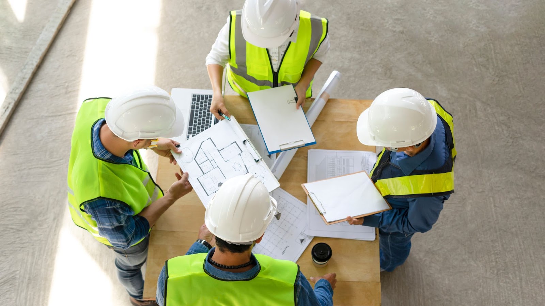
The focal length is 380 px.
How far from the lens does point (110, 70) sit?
364 cm

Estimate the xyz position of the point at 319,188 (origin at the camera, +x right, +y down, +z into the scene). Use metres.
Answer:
(0.24, 0.18, 1.97)

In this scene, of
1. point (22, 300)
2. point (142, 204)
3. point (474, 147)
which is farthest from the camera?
point (474, 147)

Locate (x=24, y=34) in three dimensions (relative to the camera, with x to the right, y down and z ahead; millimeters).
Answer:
(-2452, -1168, 3756)

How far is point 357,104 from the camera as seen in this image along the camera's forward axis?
2268 millimetres

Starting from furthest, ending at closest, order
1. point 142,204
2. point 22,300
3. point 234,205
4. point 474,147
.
point 474,147 → point 22,300 → point 142,204 → point 234,205

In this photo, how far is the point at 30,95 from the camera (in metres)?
3.51

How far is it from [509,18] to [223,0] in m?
2.96

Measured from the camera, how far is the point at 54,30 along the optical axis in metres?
3.74

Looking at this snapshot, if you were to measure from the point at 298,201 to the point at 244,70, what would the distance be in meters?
0.83

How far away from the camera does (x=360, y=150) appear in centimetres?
215

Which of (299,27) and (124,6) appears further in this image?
(124,6)

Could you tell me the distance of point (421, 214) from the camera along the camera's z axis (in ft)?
5.71

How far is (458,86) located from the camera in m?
3.61

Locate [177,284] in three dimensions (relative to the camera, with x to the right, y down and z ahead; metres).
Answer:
(-0.35, 0.49, 1.42)

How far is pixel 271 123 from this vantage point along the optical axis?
2.10m

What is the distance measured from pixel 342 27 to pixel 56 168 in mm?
2986

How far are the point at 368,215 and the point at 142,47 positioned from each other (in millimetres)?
2892

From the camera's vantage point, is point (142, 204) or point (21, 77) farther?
point (21, 77)

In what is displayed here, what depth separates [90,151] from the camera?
160 cm

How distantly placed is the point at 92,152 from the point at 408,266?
242cm

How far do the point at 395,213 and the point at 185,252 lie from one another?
1.06m

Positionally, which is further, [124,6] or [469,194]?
[124,6]
